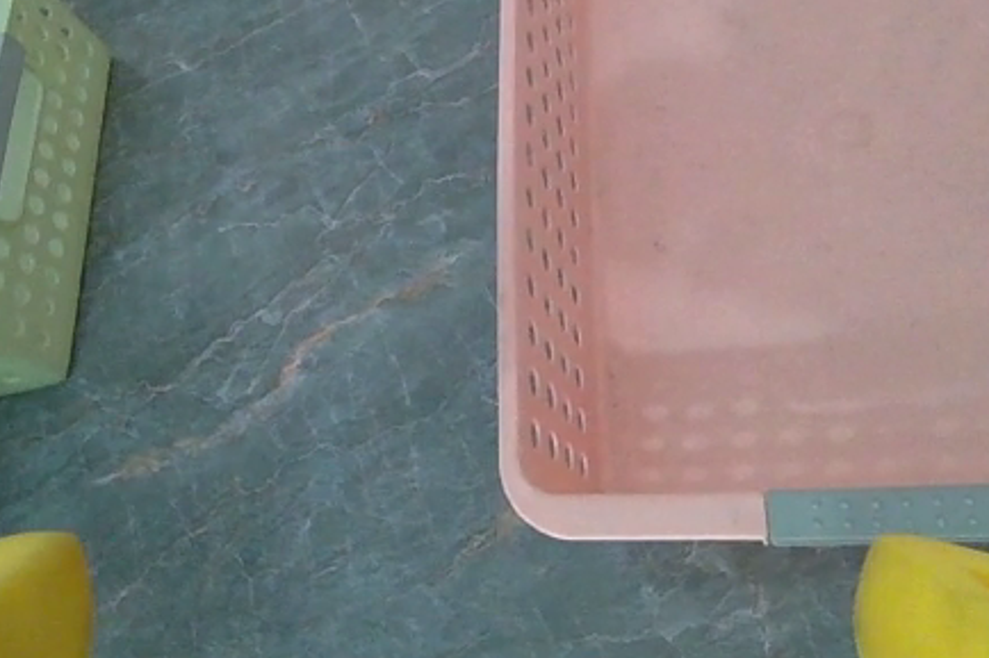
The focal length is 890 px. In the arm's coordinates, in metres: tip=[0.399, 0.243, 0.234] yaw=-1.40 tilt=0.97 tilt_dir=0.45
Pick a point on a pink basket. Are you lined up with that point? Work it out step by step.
Pink basket: pixel (844, 119)
Going straight down, the gripper lands at: (732, 649)
Offset right in the picture ≈ 0.062 m
Offset up in the picture ≈ 0.176 m
Picture right, in the arm's axes = (cos(yaw), sin(yaw)) = (cos(-1.40), sin(-1.40)) = (0.170, -0.985)
Picture up, in the arm's axes = (-sin(yaw), cos(yaw)) = (0.985, 0.170)
Move = offset right × picture right + offset up × picture up = 0.062 × (0.170, -0.985) + 0.176 × (0.985, 0.170) = (0.184, -0.031) m
Goal = tip + move = (0.399, 0.243) + (0.184, -0.031) = (0.583, 0.212) m
Length of the move = √(0.184² + (-0.031)²) = 0.187 m
Lined up (within 0.02 m)? 0.187 ≥ 0.02, so no
